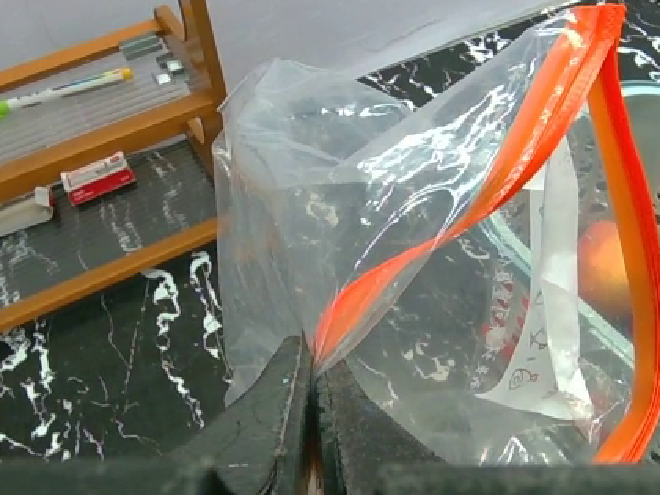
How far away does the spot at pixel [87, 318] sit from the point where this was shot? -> 546 mm.
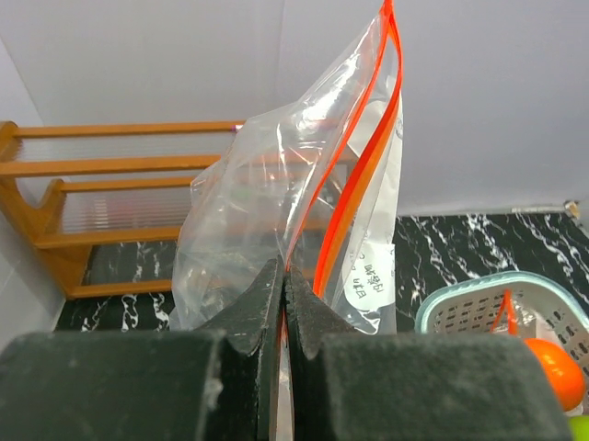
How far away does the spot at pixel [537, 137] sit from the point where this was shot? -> 753 mm.
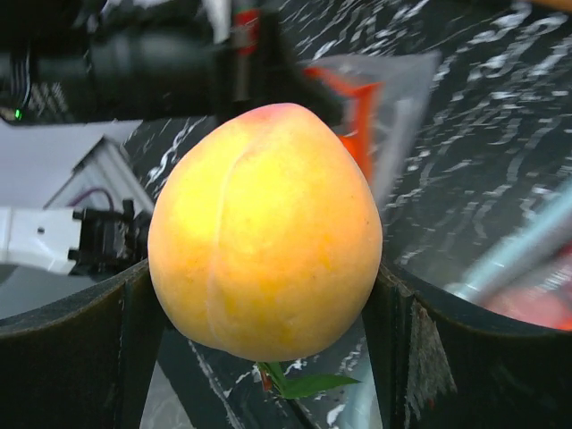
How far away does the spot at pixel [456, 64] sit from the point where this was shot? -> 441 mm.
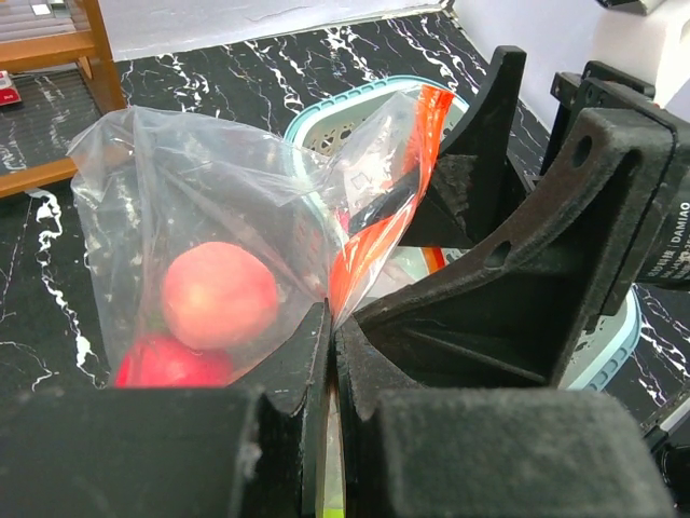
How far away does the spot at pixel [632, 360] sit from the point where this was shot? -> 516 mm.
